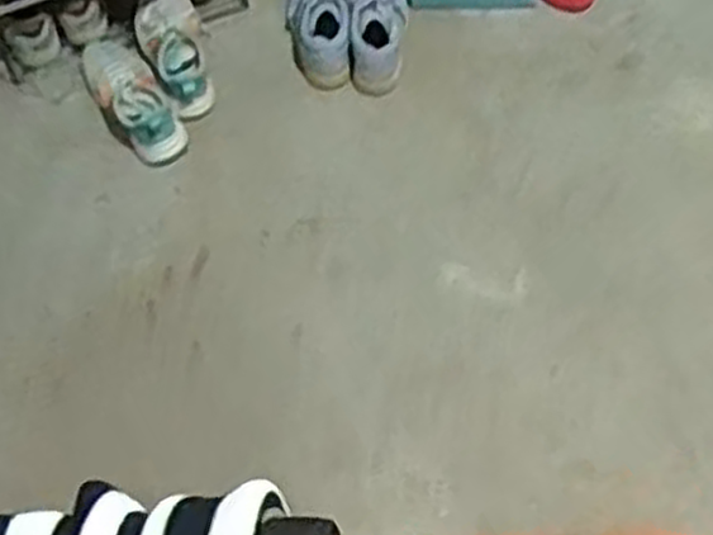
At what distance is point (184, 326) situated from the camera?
156.9cm

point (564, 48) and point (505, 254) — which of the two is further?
point (564, 48)

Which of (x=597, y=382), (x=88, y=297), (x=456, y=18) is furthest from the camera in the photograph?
(x=456, y=18)

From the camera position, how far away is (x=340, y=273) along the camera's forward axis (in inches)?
62.12

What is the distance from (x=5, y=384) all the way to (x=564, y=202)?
95.6 cm

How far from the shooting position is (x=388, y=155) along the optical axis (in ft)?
5.528

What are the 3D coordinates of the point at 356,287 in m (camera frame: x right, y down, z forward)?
(0.000, 0.031, 1.568)

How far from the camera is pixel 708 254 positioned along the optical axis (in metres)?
1.559

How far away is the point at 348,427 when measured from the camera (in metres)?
1.500

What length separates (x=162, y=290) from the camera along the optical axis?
158.9 centimetres

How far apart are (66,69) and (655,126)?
3.453ft

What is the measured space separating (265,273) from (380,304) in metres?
0.196

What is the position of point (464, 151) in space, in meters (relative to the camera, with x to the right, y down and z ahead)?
(0.184, -0.199, 1.693)

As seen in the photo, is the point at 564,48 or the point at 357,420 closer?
the point at 357,420

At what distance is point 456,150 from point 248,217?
37.2 cm

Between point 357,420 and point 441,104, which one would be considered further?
point 441,104

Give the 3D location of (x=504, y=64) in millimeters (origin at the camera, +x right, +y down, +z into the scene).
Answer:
(265, -363, 1764)

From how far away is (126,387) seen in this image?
1553mm

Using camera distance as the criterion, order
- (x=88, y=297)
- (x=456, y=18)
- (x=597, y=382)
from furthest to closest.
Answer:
(x=456, y=18) → (x=88, y=297) → (x=597, y=382)

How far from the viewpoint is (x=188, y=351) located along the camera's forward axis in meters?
1.551

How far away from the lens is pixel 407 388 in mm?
1505

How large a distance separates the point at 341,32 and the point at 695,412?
84.4 cm

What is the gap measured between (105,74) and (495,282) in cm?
83.1
